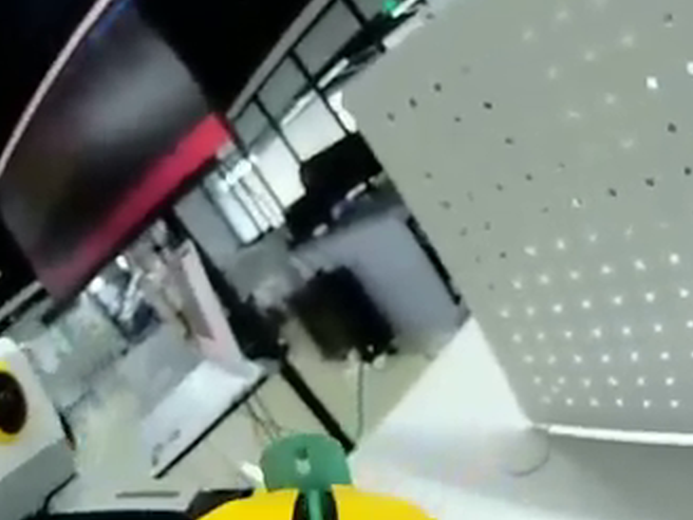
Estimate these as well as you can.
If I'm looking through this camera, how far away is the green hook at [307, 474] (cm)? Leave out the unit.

11.4

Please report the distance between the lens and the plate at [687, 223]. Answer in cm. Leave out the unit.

20.3

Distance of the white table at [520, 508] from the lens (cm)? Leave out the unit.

33.3

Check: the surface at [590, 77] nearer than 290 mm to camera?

Yes.

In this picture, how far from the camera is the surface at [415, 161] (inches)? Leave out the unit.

13.0

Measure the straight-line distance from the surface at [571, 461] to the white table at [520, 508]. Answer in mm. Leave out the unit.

63

